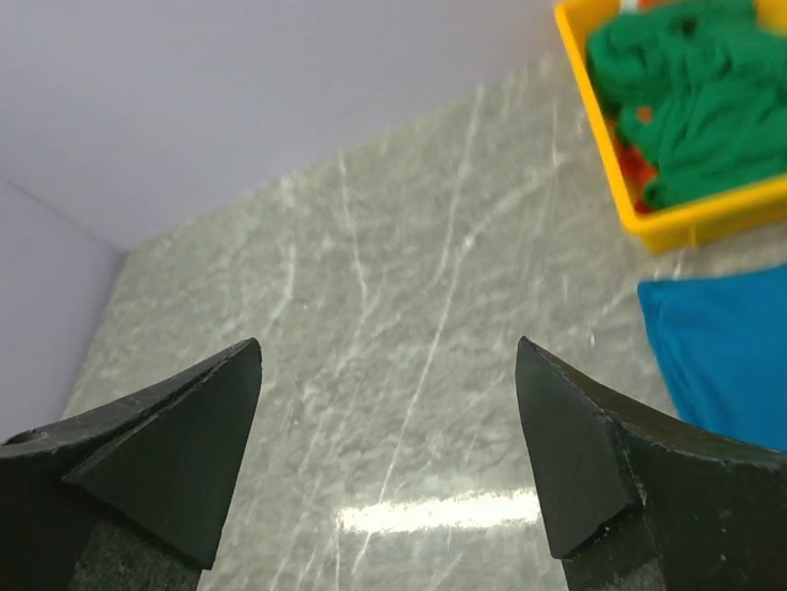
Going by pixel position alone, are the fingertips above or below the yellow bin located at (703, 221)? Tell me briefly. In the image, the fingertips are below the yellow bin located at (703, 221).
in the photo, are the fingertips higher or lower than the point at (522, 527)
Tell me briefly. The fingertips are higher in the photo.
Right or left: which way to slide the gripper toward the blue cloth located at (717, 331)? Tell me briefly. Right!
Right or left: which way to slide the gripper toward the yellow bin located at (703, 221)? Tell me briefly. Right!
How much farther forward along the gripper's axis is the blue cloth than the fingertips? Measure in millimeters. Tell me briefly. 131 mm forward.
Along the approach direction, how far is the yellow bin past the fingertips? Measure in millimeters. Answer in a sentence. The yellow bin is 208 mm ahead.
